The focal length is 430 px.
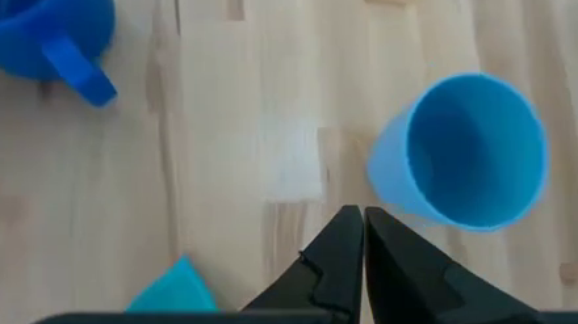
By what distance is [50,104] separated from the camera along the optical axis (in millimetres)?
278

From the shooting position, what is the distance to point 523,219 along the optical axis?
30.9 centimetres

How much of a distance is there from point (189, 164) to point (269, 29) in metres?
0.110

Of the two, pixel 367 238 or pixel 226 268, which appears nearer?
pixel 367 238

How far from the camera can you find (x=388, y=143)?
0.783 ft

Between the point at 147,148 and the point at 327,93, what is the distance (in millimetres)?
126

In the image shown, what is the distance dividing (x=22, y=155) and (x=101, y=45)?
0.272 ft

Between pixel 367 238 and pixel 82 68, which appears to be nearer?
pixel 367 238

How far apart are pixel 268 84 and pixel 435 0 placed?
149 millimetres

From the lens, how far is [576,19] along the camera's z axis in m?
0.334

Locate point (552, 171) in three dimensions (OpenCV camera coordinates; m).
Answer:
(0.206, 0.007, 0.316)

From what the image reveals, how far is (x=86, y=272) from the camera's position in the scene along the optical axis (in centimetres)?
27.1

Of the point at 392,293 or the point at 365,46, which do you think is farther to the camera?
the point at 365,46

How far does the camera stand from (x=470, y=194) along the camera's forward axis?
262mm

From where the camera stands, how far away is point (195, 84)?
290 millimetres

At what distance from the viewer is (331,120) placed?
0.982 ft

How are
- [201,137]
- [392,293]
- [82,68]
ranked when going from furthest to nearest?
1. [201,137]
2. [82,68]
3. [392,293]

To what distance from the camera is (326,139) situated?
0.297 meters

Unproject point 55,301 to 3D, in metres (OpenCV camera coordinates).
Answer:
(-0.139, 0.083, 0.267)

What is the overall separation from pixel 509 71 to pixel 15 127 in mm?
349

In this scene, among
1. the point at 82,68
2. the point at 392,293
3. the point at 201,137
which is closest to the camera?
the point at 392,293

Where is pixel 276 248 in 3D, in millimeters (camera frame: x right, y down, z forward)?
(-7, 57, 286)

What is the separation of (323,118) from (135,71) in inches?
5.08
